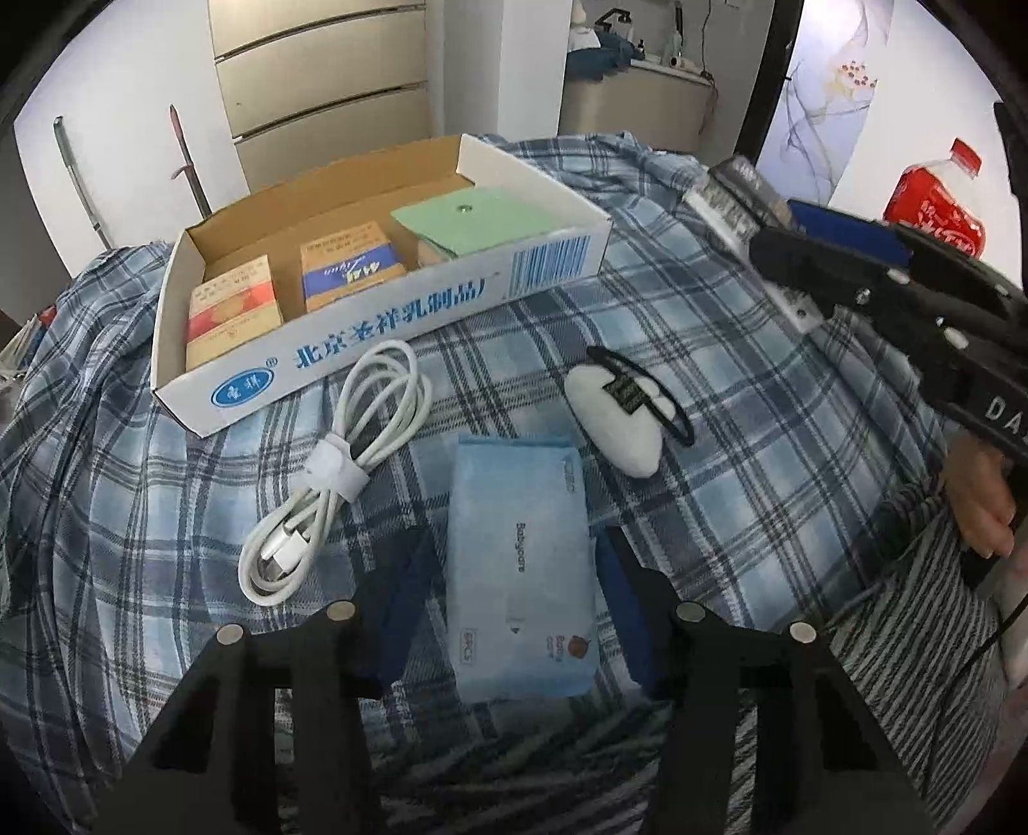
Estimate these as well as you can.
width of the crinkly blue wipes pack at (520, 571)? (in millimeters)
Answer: 44 millimeters
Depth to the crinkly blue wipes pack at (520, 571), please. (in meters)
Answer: 0.107 meters
